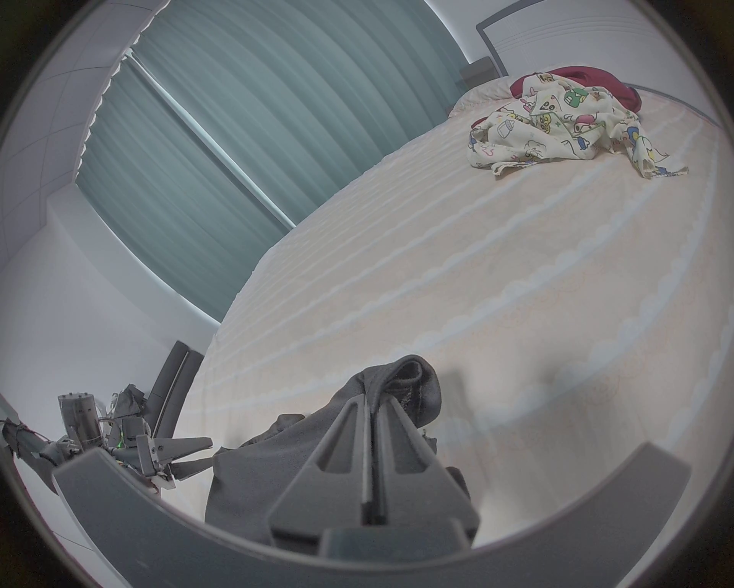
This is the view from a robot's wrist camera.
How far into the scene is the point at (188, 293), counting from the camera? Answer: 171.9 centimetres
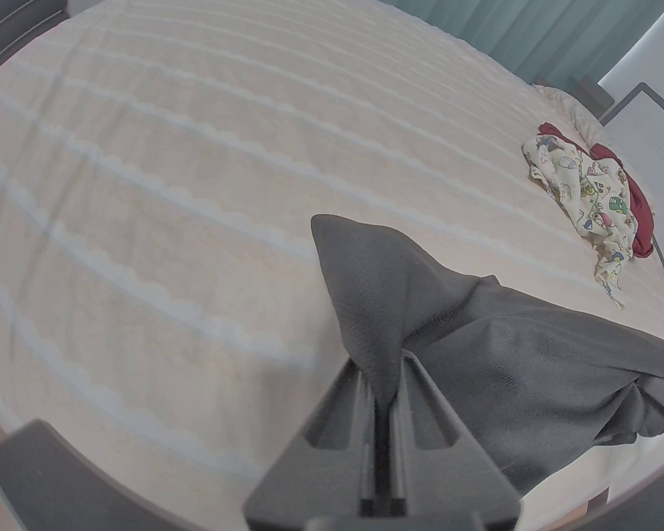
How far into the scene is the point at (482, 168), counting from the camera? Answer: 29.9 centimetres
